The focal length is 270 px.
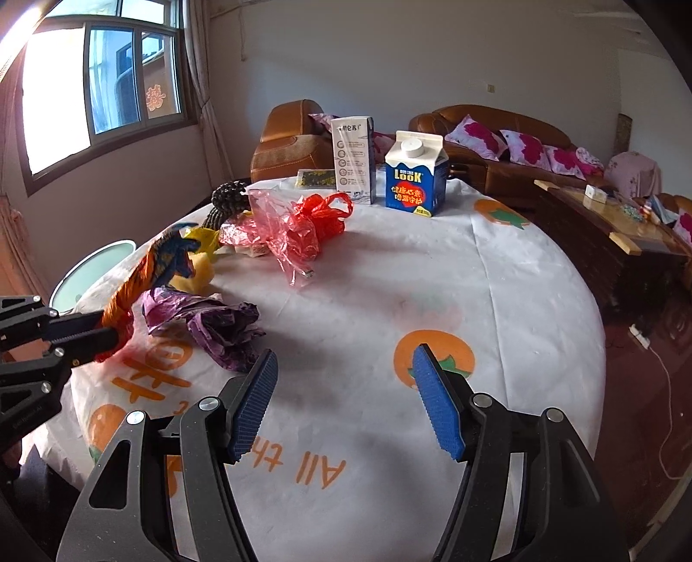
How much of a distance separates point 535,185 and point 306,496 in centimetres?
175.9

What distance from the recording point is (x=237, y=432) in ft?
0.214

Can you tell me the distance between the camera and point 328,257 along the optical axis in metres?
0.271

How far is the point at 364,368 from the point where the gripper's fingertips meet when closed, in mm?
39

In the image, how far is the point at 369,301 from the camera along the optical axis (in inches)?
8.41

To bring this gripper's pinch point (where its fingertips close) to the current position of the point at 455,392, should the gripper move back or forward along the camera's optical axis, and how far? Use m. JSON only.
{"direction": "back", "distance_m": 0.051}

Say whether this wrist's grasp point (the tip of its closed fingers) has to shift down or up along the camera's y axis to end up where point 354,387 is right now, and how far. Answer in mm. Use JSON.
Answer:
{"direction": "down", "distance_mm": 25}

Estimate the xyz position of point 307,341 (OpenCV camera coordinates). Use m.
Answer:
(-0.024, 0.041, 0.183)

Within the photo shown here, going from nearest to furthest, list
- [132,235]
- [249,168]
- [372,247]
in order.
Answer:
1. [372,247]
2. [132,235]
3. [249,168]

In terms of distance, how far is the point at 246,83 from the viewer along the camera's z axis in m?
2.007

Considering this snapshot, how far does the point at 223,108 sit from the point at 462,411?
120.07 inches

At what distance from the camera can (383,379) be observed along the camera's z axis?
15.3 centimetres

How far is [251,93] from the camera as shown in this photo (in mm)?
2081

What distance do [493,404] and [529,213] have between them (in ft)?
7.700

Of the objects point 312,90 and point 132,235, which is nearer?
point 132,235

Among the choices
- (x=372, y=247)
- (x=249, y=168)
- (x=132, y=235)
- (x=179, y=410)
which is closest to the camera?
(x=179, y=410)

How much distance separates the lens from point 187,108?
178.9 centimetres

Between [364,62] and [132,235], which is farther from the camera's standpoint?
[364,62]

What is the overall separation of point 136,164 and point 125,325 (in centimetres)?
189.9

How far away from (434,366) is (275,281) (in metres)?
0.180

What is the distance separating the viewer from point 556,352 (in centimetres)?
14.1

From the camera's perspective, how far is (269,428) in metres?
0.126

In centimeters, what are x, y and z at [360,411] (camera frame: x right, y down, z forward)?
(1.0, 7.1, 13.5)

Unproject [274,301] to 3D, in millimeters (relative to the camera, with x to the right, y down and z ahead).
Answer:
(-57, 15, 220)

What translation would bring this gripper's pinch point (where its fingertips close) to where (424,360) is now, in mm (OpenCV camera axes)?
(32, -5, -27)

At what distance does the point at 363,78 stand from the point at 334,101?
0.384 m

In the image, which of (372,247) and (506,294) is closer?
(506,294)
